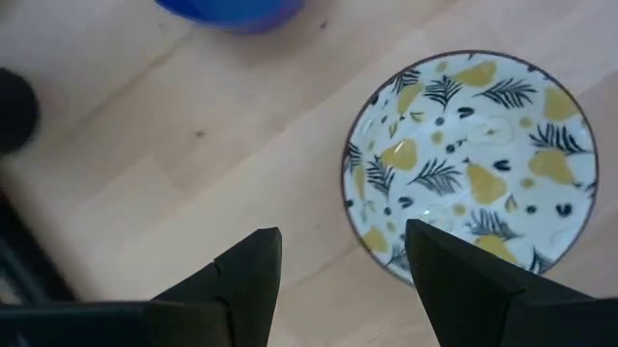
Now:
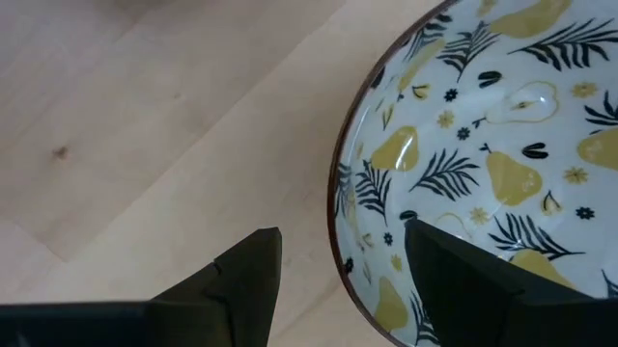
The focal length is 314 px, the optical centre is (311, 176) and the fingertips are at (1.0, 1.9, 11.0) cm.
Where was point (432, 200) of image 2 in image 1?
[424, 193]
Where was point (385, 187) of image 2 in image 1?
[390, 177]
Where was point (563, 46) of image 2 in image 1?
[505, 93]
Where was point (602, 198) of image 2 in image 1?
[543, 199]
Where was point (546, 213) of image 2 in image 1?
[507, 210]
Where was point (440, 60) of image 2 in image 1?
[427, 97]
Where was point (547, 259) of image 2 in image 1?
[501, 241]
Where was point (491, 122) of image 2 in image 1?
[470, 143]
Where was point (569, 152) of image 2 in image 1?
[523, 166]
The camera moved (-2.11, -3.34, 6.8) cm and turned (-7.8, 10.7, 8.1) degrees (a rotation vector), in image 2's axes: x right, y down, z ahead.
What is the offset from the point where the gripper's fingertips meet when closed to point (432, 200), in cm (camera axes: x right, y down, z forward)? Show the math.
Match in image 1: (424, 193)
Lens distortion: small
Without the rotation = (424, 193) rotated by (7.8, -10.7, -8.1) degrees = (360, 139)
Shift in x = 360 − 432 = -72 px
Pixels from centre = 360 − 311 = 49 px
Depth = (focal length × move right − pixels from centre × move ahead) / shift = (314 × (-2.11) − 49 × 6.8) / (-72) = (-662.54 − 333.2) / (-72) = -995.74 / (-72) = 13.8 cm
Right of the camera = (x − centre x) × depth / focal length = (432 − 311) × 13.8 / 314 = 5.3 cm
Down from the camera = (y − centre y) × depth / focal length = (200 − 176) × 13.8 / 314 = 1.1 cm
Offset = (right, down, depth) − fingertips = (5.3, 1.1, 13.8) − (1.0, 1.9, 11.0) = (4.3, -0.8, 2.8) cm
Between the fingers? no
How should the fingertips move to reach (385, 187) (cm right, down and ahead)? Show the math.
Match in image 1: (390, 177)
Lens distortion: small
Without the rotation = (390, 177) rotated by (7.8, -10.7, -8.1) degrees = (327, 128)
Shift in y = 128 − 187 = -59 px
Pixels from centre = 128 − 176 = -48 px
Depth = (focal length × move down − pixels from centre × move ahead) / shift = (314 × (-3.34) − (-48) × 6.8) / (-59) = (-1048.76 − (-326.4)) / (-59) = -722.36 / (-59) = 12.2 cm
Right of the camera = (x − centre x) × depth / focal length = (385 − 311) × 12.2 / 314 = 2.9 cm
Down from the camera = (y − centre y) × depth / focal length = (187 − 176) × 12.2 / 314 = 0.4 cm
Offset = (right, down, depth) − fingertips = (2.9, 0.4, 12.2) − (1.0, 1.9, 11.0) = (1.9, -1.5, 1.2) cm
Between the fingers? no
